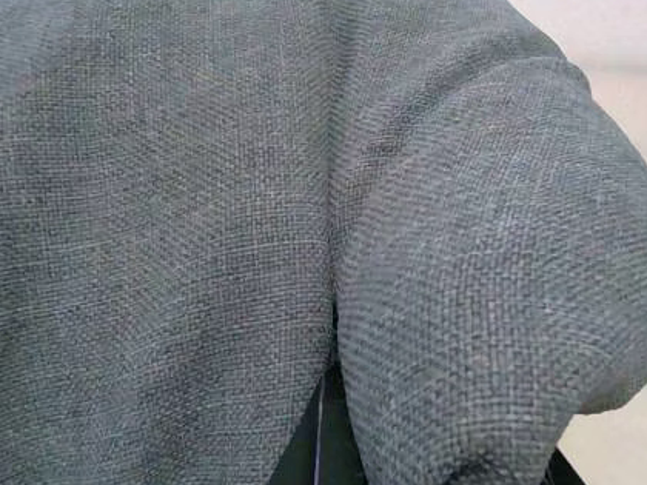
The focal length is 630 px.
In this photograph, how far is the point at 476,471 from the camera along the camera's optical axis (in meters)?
0.062

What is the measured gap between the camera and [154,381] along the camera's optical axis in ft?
0.315

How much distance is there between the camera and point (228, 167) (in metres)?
0.108

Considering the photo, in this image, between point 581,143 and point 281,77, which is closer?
point 581,143

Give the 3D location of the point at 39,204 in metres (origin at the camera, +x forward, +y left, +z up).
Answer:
(0.105, 0.046, 0.006)

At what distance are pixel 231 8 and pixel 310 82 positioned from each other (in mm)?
24

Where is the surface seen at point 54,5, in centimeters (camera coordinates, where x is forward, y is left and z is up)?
(12.6, 5.1, 4.5)

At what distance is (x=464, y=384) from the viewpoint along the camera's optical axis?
6.3 cm

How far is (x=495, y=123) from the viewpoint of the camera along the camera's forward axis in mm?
93

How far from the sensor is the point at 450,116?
0.100 metres

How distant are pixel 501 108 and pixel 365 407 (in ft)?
0.170

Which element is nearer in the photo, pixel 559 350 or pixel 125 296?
pixel 559 350

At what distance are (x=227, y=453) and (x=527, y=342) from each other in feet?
0.167

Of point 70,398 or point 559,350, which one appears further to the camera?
point 70,398

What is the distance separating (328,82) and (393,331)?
61 millimetres

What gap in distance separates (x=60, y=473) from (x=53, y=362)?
0.017 metres

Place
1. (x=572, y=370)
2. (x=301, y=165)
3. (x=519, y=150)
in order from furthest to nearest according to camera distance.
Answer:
(x=301, y=165) → (x=519, y=150) → (x=572, y=370)

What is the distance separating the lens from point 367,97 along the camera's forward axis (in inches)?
4.39

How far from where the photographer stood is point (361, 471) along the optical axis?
71 millimetres

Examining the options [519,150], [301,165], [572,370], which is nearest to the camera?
[572,370]

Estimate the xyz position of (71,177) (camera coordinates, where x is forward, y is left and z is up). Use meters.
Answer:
(0.108, 0.042, 0.011)

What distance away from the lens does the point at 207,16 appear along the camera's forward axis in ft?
0.413
